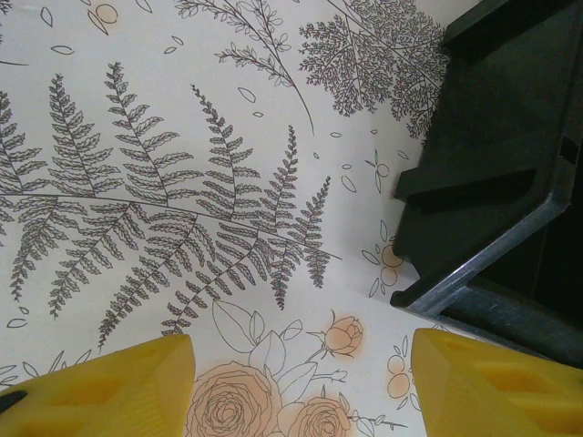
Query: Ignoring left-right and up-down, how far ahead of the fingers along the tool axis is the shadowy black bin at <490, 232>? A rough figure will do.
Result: approximately 3 centimeters
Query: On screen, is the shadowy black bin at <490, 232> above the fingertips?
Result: yes
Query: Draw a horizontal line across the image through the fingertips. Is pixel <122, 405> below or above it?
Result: below
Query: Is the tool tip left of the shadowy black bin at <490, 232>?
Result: yes
